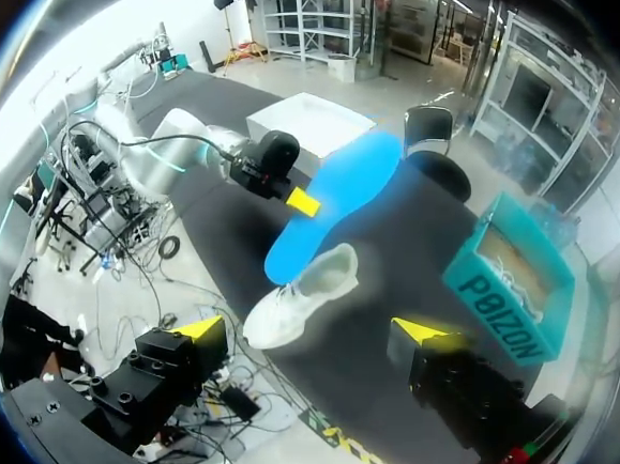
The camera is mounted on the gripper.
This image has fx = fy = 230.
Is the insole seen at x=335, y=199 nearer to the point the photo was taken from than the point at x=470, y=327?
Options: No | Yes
Yes
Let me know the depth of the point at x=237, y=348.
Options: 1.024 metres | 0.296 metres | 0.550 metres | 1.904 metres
1.024 metres
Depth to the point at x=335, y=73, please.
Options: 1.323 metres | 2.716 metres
2.716 metres
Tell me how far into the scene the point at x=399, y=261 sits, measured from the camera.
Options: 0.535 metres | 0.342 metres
0.535 metres
